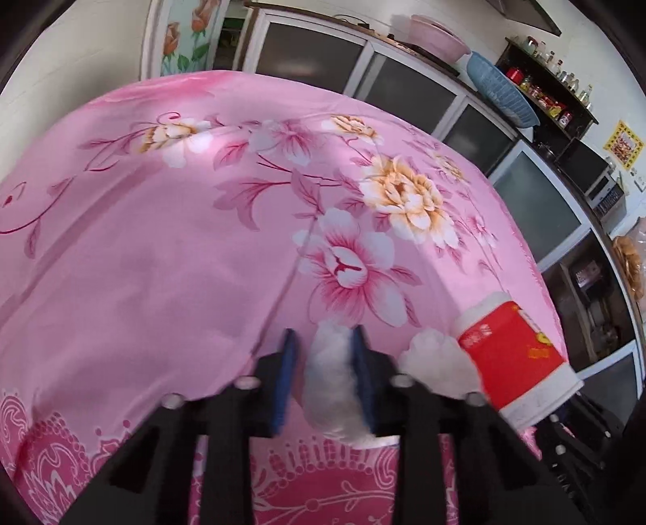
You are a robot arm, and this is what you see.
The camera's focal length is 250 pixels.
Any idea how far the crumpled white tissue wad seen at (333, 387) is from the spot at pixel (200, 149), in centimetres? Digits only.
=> 20.3
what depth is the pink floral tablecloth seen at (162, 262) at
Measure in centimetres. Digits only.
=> 11.8
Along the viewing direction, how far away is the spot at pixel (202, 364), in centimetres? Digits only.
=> 10.2
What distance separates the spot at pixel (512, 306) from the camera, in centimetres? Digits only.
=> 11.9
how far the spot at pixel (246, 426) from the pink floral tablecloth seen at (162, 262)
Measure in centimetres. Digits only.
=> 10.1
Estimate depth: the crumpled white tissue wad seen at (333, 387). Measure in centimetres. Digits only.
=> 10.5
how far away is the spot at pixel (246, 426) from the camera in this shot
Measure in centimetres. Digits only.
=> 6.3
